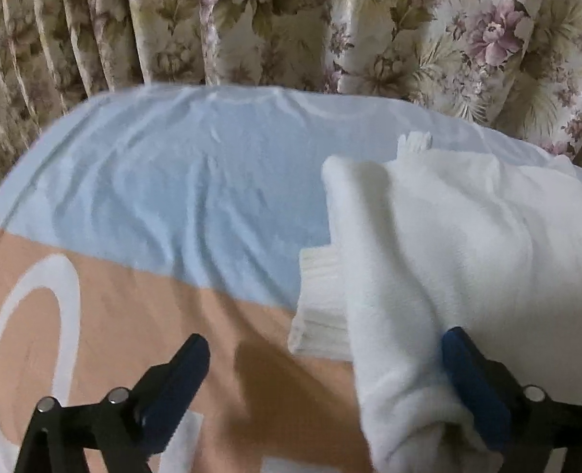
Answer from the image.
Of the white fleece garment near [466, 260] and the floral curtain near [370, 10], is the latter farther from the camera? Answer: Yes.
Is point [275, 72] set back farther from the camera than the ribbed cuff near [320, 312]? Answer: Yes.
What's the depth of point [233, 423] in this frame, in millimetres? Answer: Approximately 107 millimetres.
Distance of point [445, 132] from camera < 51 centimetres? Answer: Yes.
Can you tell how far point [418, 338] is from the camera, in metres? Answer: Approximately 0.091 metres.
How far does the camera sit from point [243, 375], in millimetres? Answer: Approximately 121 millimetres.
